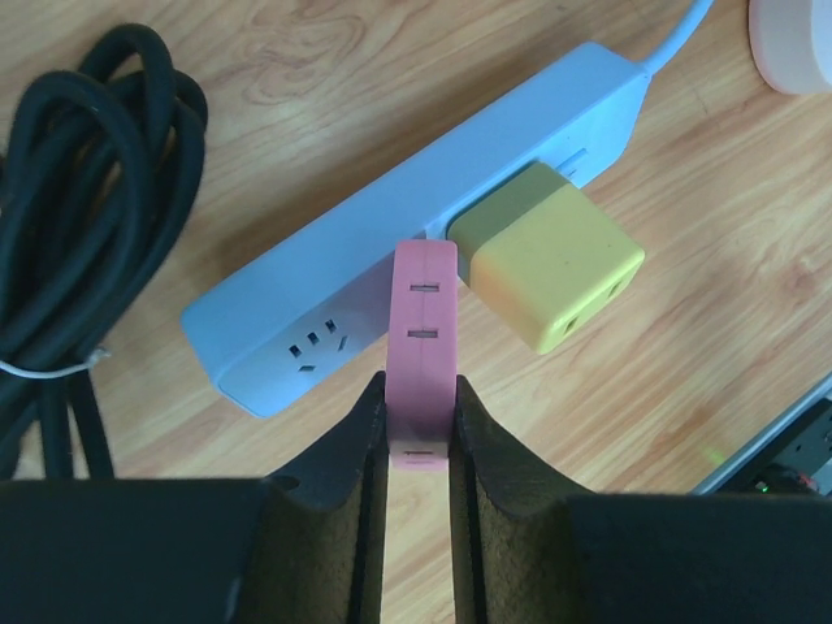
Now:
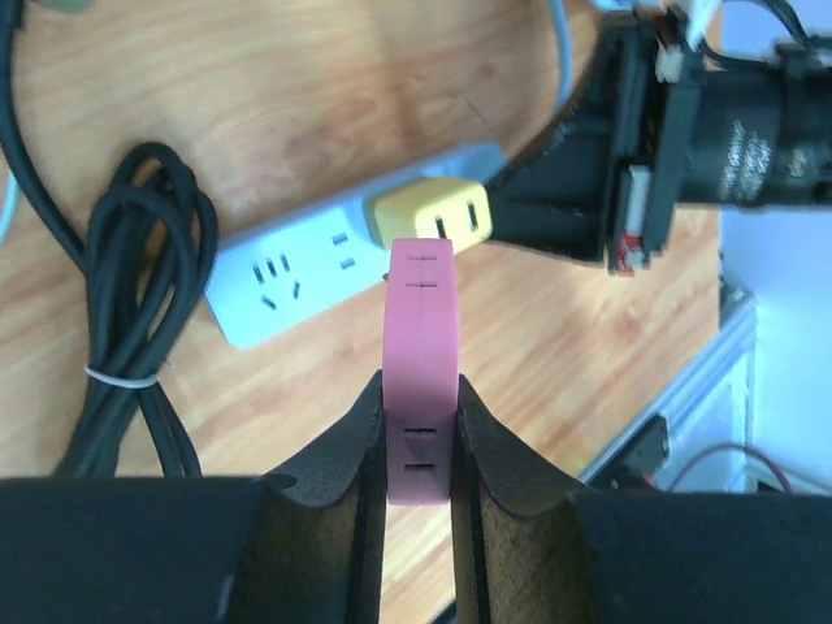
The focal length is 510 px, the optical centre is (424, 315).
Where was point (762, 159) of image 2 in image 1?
out of view
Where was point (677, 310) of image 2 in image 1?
out of view
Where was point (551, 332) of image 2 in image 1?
[691, 289]
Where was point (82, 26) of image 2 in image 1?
out of view
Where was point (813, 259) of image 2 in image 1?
out of view
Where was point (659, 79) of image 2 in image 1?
out of view
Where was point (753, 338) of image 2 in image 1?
out of view
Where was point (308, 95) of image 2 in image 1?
out of view
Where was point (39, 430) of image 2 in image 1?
out of view
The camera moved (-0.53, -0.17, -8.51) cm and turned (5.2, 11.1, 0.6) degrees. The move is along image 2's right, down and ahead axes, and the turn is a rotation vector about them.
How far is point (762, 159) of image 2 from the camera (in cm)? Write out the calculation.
Match in image 1: out of view, so can't triangulate
Estimated depth ≈ 19.0 cm
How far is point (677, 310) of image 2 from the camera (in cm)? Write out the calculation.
Match in image 1: out of view, so can't triangulate
Estimated depth ≈ 51.1 cm
